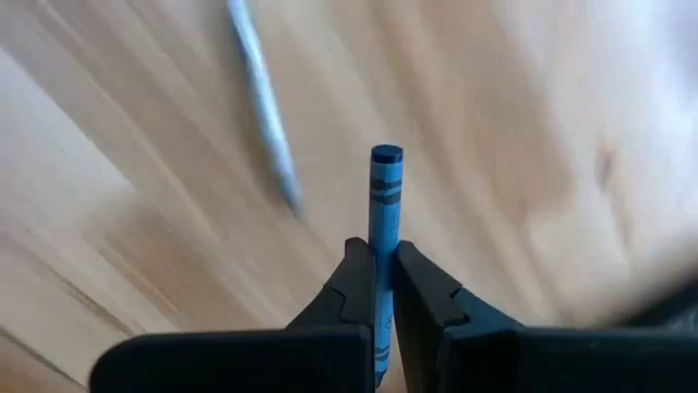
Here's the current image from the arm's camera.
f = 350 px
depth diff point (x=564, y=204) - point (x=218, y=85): 4.2 cm.
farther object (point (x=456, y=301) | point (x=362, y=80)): Point (x=362, y=80).
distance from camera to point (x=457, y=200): 16.3 cm.
